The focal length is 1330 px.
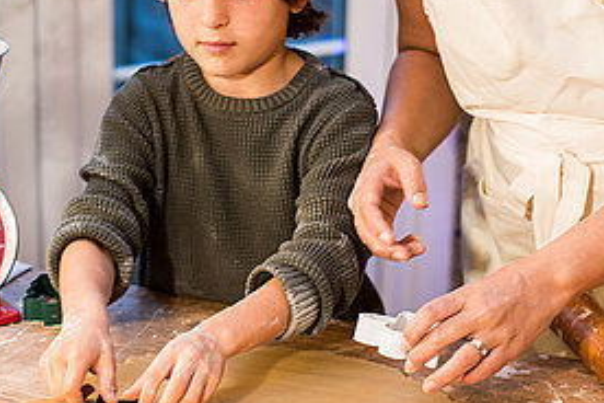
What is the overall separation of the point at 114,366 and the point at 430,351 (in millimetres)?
354

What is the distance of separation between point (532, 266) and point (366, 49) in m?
1.63

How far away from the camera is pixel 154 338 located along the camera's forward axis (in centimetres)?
164

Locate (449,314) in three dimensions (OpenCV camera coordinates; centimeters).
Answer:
(15, 12, 140)

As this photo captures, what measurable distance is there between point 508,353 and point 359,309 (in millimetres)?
487

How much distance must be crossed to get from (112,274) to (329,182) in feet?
0.98

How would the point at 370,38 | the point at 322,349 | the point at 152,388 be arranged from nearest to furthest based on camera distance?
the point at 152,388, the point at 322,349, the point at 370,38

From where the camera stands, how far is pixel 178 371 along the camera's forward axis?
1.38 m

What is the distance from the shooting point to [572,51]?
1.61m

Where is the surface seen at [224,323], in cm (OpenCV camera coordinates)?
(-9, 14, 149)

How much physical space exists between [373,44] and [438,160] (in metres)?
0.31

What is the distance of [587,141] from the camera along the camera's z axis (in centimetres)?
167

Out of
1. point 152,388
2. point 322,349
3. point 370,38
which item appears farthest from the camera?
point 370,38

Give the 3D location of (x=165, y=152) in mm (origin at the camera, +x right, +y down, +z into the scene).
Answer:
(-187, -67, 1829)

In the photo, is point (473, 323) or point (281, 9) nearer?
point (473, 323)

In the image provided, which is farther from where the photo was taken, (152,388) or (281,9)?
(281,9)

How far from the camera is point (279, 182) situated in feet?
5.89

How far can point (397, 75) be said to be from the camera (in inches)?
72.6

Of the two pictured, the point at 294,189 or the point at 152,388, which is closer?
the point at 152,388

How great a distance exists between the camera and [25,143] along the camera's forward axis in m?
2.97

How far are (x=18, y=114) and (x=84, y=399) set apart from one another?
5.33 ft

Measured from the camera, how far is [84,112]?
2.99 meters

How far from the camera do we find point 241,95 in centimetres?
181
